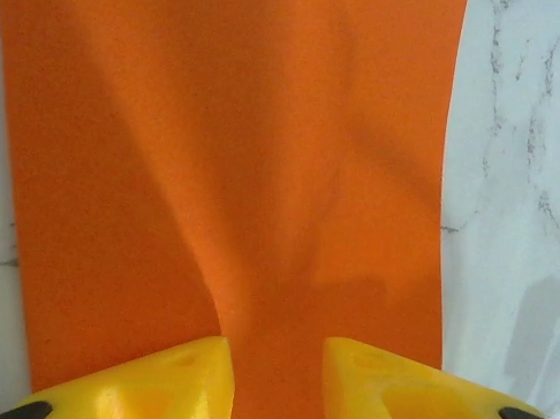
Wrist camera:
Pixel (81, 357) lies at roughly 3 in from the camera.
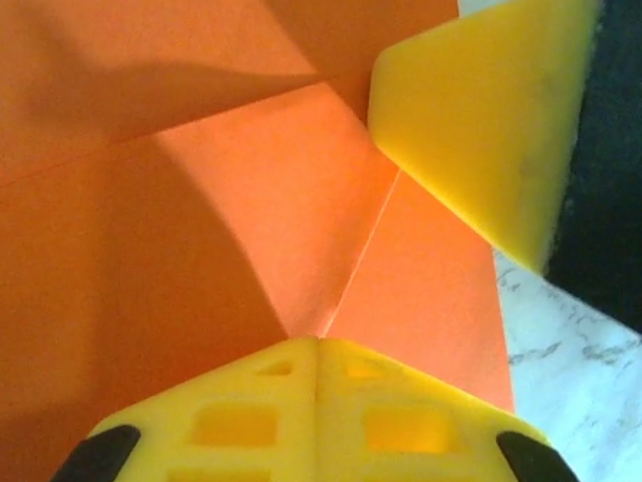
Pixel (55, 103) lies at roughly 3 in from the camera.
